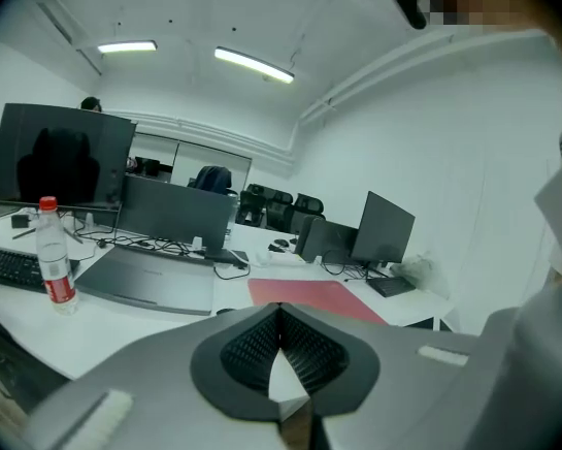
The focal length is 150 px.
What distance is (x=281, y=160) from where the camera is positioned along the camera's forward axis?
11.416ft

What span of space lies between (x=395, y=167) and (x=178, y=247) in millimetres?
1905

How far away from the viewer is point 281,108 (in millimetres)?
3031

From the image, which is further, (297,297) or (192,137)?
(192,137)

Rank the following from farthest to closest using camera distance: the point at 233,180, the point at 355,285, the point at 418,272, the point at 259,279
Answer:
1. the point at 233,180
2. the point at 418,272
3. the point at 355,285
4. the point at 259,279

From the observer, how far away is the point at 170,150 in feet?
9.382

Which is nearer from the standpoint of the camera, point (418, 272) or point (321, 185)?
point (418, 272)

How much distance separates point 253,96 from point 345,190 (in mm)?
2853

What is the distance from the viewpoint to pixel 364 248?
778mm

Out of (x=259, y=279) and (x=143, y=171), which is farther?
(x=143, y=171)

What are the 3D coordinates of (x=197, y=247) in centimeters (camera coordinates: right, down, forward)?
(-35.2, 9.3, 60.3)

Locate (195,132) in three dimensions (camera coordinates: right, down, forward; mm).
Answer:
(-1772, -1937, 2718)

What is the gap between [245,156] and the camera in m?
3.408

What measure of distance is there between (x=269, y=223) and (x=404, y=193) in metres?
1.547

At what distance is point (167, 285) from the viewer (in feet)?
1.087

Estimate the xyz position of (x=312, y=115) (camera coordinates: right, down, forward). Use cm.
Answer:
(62.0, -211.0, 260.3)

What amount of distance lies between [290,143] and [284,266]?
2956mm

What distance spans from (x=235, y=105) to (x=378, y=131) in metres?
2.802

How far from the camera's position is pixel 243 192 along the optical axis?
2740 mm

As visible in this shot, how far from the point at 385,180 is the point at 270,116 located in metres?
2.807

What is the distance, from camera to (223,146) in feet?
10.338

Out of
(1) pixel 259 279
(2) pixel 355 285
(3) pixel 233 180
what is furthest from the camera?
(3) pixel 233 180

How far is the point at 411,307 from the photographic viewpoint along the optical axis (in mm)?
571
